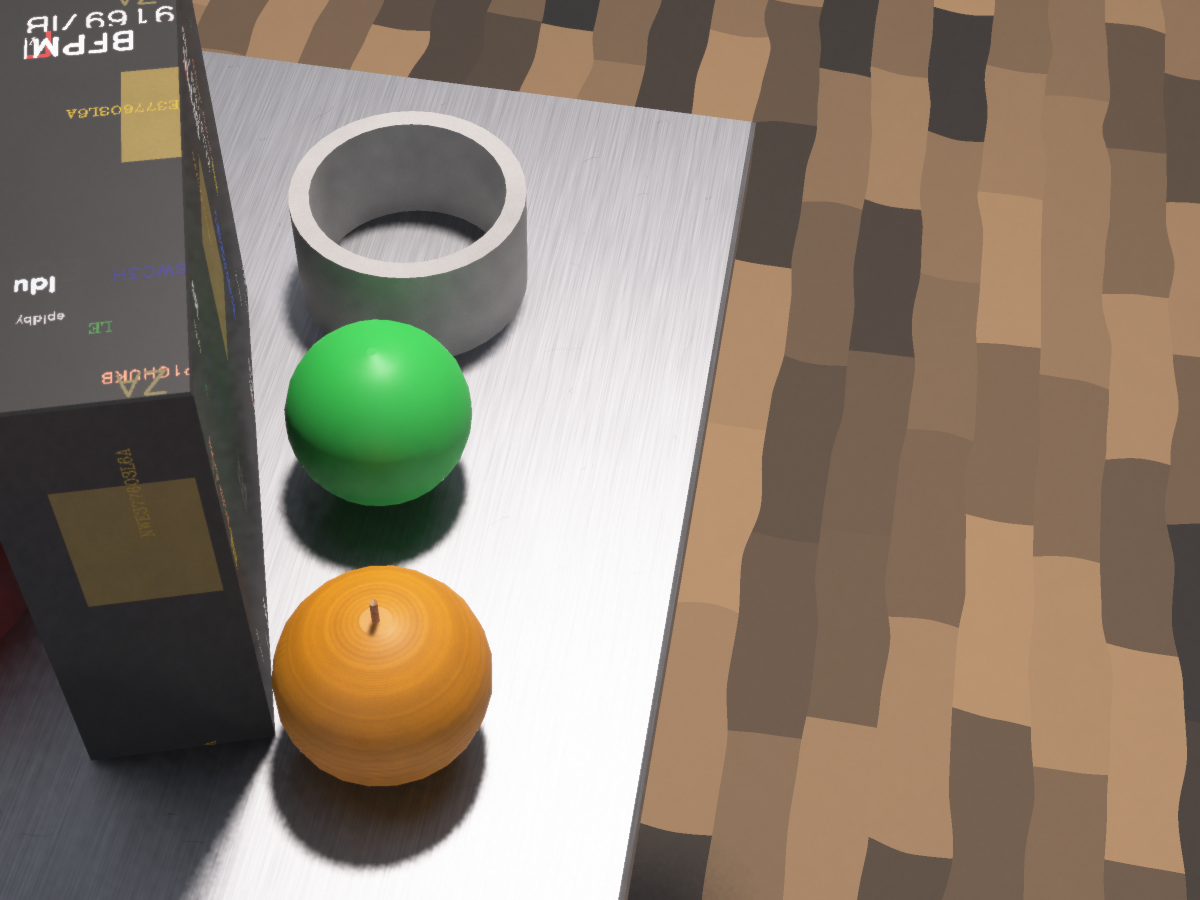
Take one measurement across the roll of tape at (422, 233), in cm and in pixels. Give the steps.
Actual size: about 8.8 cm
Opposite edges: (293, 235), (526, 232)
Apparent size = sqrt((526 - 293)^2 + (235 - 232)^2) = 233 px
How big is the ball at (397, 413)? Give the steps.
Actual size: about 6.5 cm
Opposite edges: (284, 413), (471, 413)
Apparent size = 471 - 284 = 187 px
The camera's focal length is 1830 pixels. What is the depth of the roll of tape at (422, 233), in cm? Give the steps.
Depth = focal length * actual size / apparent size = 1830 * 8.8 / 233 = 69.1 cm
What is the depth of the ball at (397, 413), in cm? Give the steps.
Depth = focal length * actual size / apparent size = 1830 * 6.5 / 187 = 63.6 cm
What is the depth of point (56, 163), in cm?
52.2
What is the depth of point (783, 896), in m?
1.24
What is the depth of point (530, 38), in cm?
177.2
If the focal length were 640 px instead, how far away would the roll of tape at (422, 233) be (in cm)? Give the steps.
Depth = focal length * actual size / apparent size = 640 * 8.8 / 233 = 24.2 cm
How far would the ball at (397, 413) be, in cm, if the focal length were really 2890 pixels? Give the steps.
Depth = focal length * actual size / apparent size = 2890 * 6.5 / 187 = 100.5 cm
